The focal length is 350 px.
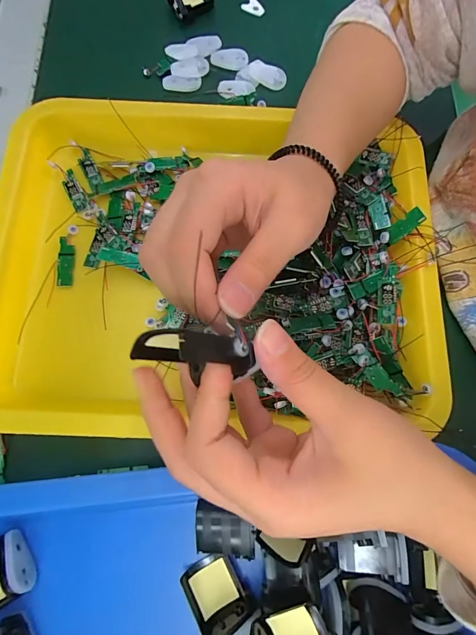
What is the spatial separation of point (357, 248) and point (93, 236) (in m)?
0.210

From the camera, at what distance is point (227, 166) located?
148 mm

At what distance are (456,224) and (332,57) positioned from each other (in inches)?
6.06

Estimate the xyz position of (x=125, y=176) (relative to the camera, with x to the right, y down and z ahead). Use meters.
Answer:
(-0.096, -0.119, 0.298)

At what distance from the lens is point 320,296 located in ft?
0.836

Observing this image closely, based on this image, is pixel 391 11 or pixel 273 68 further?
pixel 273 68

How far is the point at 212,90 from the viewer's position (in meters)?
0.329

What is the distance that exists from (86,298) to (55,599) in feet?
0.658

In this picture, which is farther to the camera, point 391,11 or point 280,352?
point 391,11

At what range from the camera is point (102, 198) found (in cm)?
29.5

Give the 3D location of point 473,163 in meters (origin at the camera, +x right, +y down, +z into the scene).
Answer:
(0.157, -0.103, 0.235)

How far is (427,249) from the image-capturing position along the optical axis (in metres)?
0.256

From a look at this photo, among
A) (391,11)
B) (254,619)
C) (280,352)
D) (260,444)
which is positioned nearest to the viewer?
(280,352)

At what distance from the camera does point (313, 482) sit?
4.93 inches

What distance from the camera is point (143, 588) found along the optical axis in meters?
0.231

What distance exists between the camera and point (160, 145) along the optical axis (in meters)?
0.308

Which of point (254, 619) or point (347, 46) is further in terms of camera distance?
point (347, 46)

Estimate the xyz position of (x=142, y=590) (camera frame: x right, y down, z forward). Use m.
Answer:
(-0.063, 0.179, 0.231)

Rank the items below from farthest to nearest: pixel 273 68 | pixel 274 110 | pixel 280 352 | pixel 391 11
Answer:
pixel 273 68
pixel 274 110
pixel 391 11
pixel 280 352

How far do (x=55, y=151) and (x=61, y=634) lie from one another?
1.148ft

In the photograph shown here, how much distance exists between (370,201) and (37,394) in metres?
0.290

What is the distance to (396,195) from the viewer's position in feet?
0.938

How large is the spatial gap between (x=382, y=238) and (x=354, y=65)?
4.53 inches
